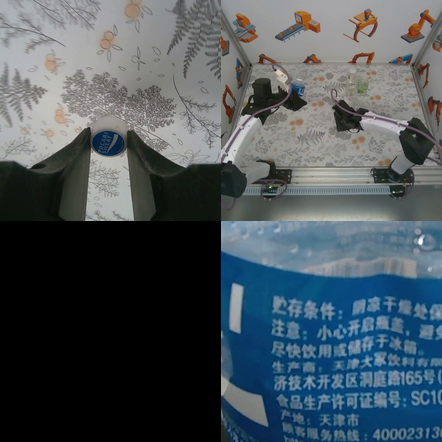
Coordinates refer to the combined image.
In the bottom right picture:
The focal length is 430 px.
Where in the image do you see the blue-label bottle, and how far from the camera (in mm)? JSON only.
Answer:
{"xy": [387, 305], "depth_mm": 52}

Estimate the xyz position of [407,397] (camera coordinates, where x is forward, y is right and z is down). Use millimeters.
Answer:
(54, 10, 8)

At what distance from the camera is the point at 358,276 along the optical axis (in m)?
0.05

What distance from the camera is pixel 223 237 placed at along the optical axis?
6.0cm

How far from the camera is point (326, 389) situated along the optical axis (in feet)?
0.18

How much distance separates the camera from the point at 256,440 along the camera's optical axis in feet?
0.21

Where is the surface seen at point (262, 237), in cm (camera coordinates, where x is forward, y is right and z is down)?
(5.8, -0.9, -1.2)

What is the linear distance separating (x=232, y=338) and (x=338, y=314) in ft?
0.05

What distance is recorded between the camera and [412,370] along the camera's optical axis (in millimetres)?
53

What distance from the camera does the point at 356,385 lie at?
5.4 cm

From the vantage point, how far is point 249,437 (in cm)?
6.6

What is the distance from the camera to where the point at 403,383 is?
53 millimetres
